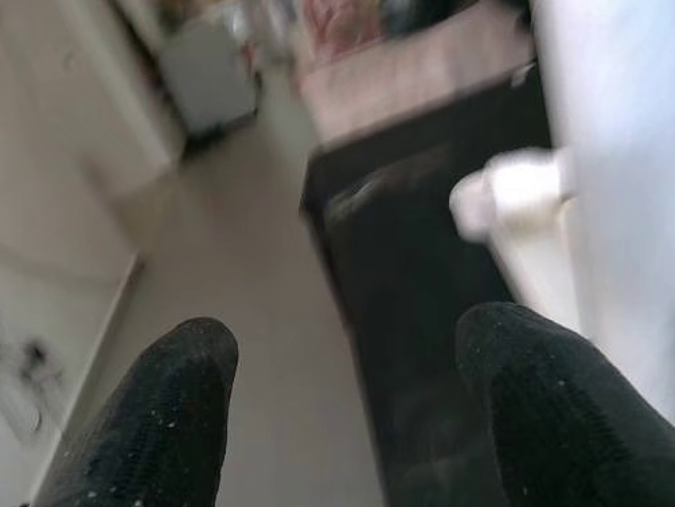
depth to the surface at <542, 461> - 0.070m.
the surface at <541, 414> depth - 0.071m.
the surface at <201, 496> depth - 0.071m.
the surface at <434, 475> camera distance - 0.352m.
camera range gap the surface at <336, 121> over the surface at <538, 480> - 1.229m.
